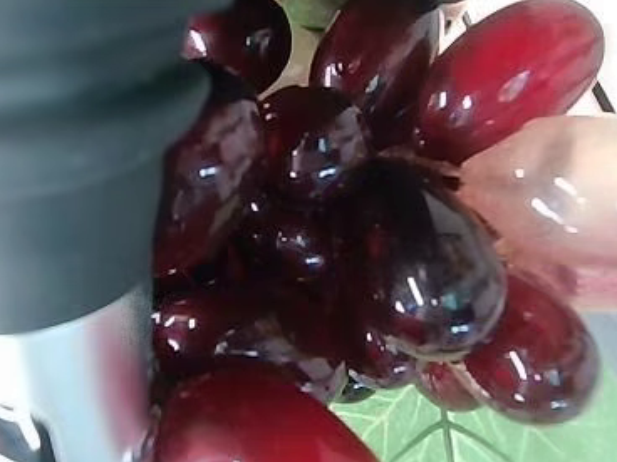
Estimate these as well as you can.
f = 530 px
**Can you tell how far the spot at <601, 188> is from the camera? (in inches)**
3.6 in

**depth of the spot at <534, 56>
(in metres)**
0.095 m

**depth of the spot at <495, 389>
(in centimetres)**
9.6 cm

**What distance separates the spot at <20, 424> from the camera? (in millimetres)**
61 mm

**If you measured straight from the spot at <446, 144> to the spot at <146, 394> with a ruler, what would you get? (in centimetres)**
6.8 cm

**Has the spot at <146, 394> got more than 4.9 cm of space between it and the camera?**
Yes

